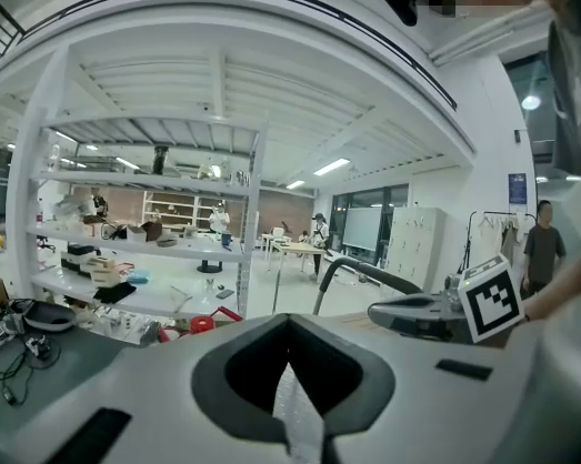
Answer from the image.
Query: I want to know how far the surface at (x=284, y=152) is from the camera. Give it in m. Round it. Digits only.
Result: 3.55
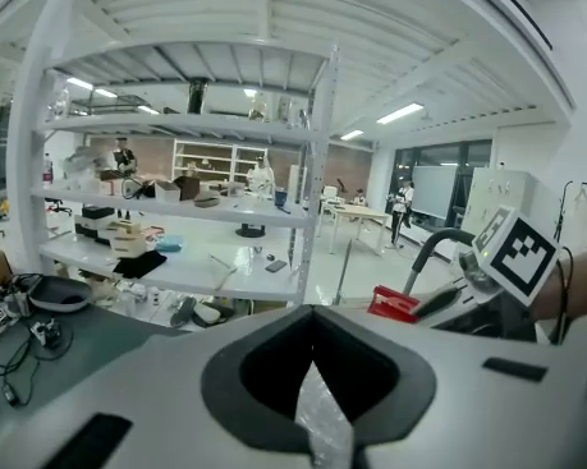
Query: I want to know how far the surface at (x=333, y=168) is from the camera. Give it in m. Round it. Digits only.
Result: 4.71
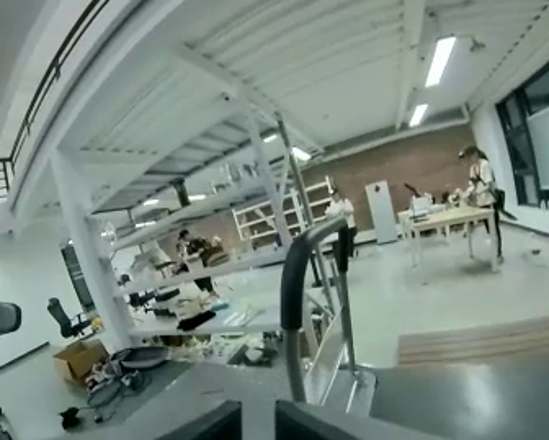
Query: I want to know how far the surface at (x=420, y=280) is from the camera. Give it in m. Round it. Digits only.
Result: 2.89
